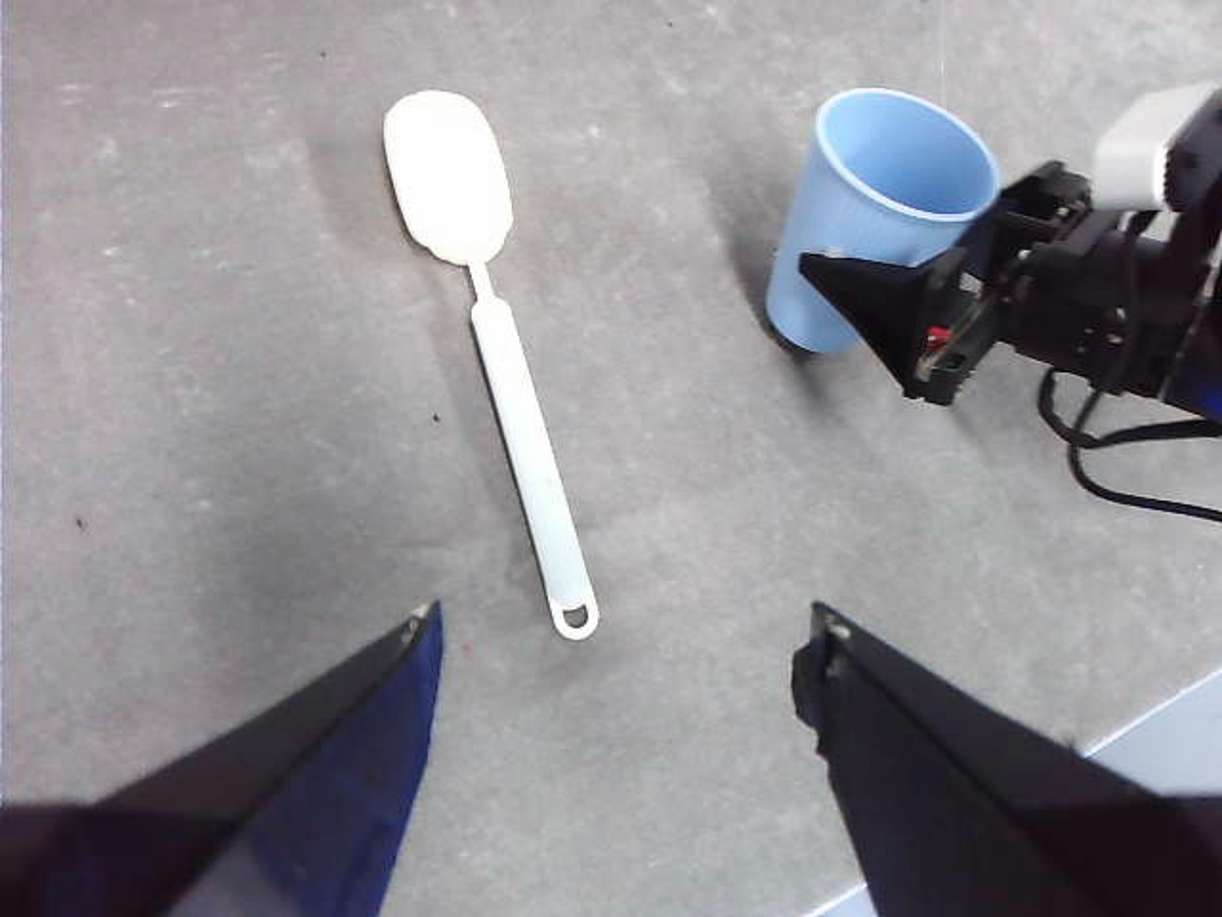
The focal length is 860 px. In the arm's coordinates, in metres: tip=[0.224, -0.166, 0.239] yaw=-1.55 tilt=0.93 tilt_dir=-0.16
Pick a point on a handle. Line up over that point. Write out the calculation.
Handle: at (566, 581)
Where the gripper would land: (481, 849)
Offset right in the image ≈ 0.026 m
Offset up in the image ≈ 0.103 m
Image right, in the arm's axes = (cos(yaw), sin(yaw)) = (cos(-1.55), sin(-1.55)) = (0.021, -1.000)
Image up, in the arm's axes = (-sin(yaw), cos(yaw)) = (1.000, 0.021)
Move = offset right · image right + offset up · image up = 0.026 · (0.021, -1.000) + 0.103 · (1.000, 0.021) = (0.104, -0.024) m
New position = tip + move = (0.224, -0.166) + (0.104, -0.024) = (0.328, -0.190) m
Length of the move = √(0.104² + (-0.024)²) = 0.107 m
Lined up before the move (within 0.02 m)? 0.107 ≥ 0.02, so no
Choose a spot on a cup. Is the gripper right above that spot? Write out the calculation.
Cup: at (898, 176)
Where the gripper would land: (481, 849)
Offset right in the image ≈ 0.166 m
Offset up in the image ≈ 0.290 m
Image right, in the arm's axes = (cos(yaw), sin(yaw)) = (cos(-1.55), sin(-1.55)) = (0.021, -1.000)
Image up, in the arm's axes = (-sin(yaw), cos(yaw)) = (1.000, 0.021)
Move = offset right · image right + offset up · image up = 0.166 · (0.021, -1.000) + 0.290 · (1.000, 0.021) = (0.293, -0.160) m
New position = tip + move = (0.224, -0.166) + (0.293, -0.160) = (0.517, -0.326) m
Length of the move = √(0.293² + (-0.160)²) = 0.334 m
Lined up (within 0.02 m)? 0.334 ≥ 0.02, so no
